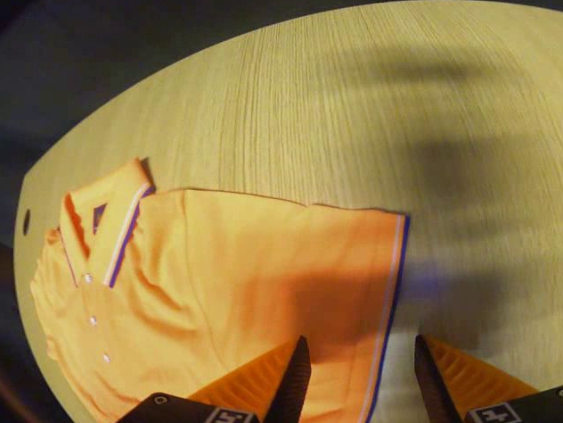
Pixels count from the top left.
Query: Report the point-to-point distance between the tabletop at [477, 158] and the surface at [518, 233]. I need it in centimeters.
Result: It comes to 4.9 cm.
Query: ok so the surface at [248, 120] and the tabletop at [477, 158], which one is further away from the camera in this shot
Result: The surface at [248, 120] is the farther one.
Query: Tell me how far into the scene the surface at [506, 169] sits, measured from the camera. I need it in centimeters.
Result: Its depth is about 11.0 cm.
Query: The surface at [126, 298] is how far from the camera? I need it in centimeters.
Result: Roughly 19.6 cm from the viewpoint.
